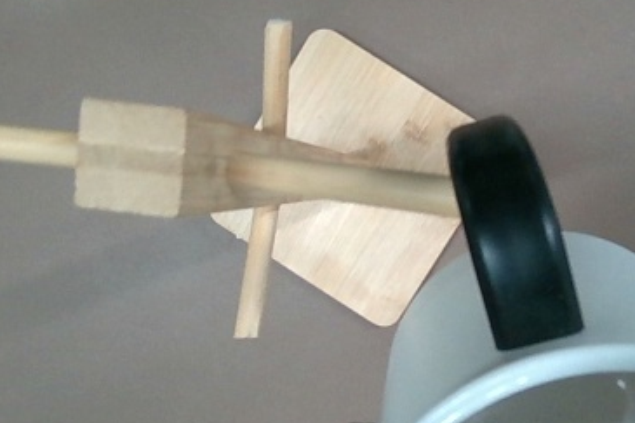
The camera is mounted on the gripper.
Check whether the black handle measures more than 3 cm from side to side.
no
How long is the black handle, measured along its longest visible side, in cm? Number only.
4.2
